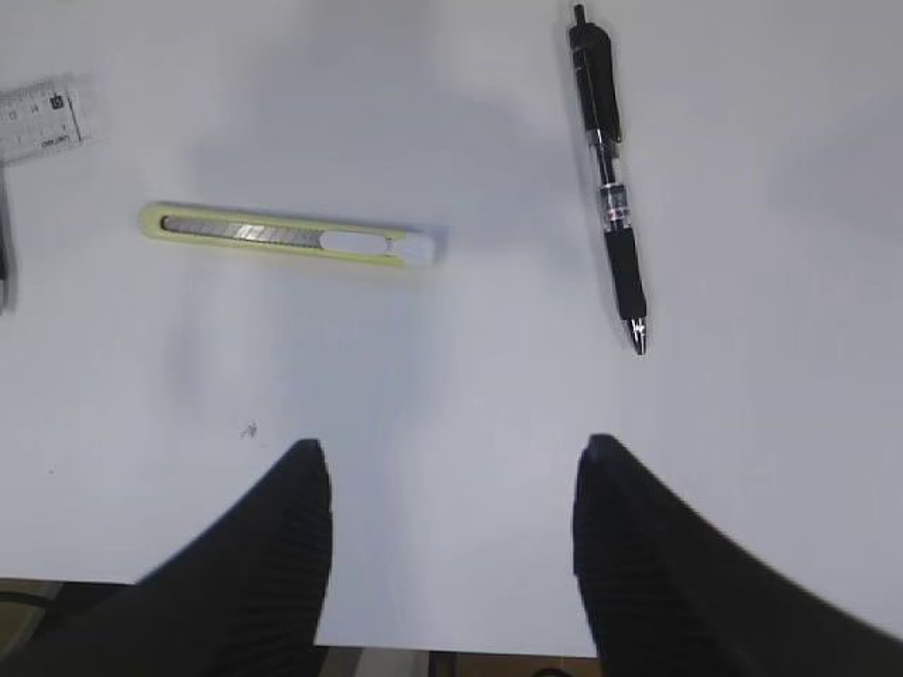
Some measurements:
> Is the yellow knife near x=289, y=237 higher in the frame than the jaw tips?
Yes.
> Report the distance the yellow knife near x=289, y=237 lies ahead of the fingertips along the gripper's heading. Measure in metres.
I'd say 0.185m.
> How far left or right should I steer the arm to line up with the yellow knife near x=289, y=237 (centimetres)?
It's 6.4cm to the left.
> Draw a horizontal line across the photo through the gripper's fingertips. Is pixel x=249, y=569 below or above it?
Pixel x=249, y=569 appears below the gripper's fingertips in the photo.
